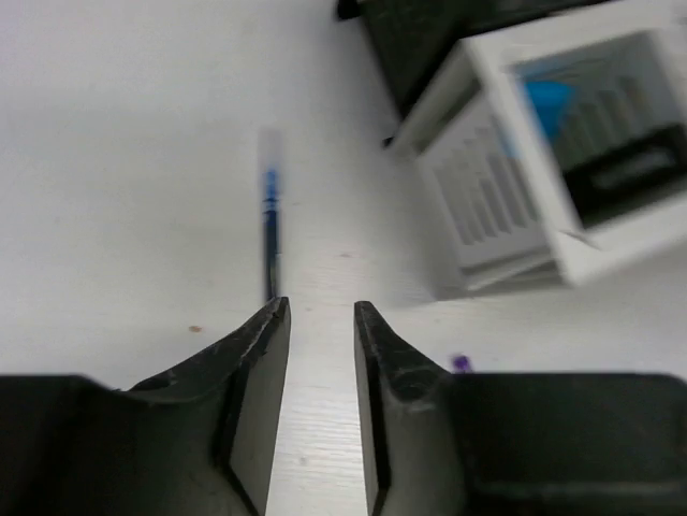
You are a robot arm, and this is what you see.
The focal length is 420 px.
What lateral correction lines the TCP up with the pen @ 271,231? In inches, please. Number only. Count left as positive.
=> +1.5
If the end effector travels 3 inches straight along where it's pointed, does it stop short of the pen @ 271,231? Reply YES or NO.
=> YES
